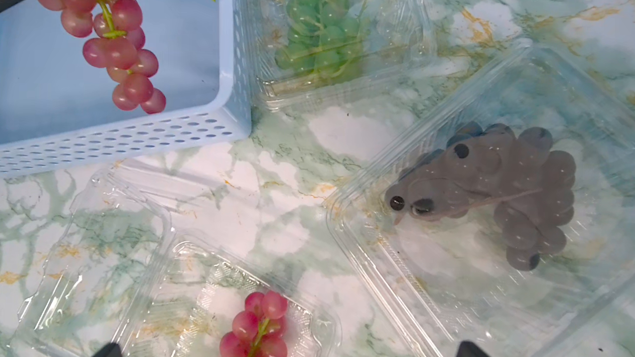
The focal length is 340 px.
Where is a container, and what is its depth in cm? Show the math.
Position in the image: (443, 281)
Edges: (390, 319), (634, 116)
Apparent size = √((634 - 390)² + (319 - 116)²) = 317 px
Real size ≈ 22.3 cm
Distance = focal length × real size / apparent size = 340 × 22.3 / 317 = 23.9 cm
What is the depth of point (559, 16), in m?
0.271
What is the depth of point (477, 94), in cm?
27.0
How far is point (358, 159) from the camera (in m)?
0.277
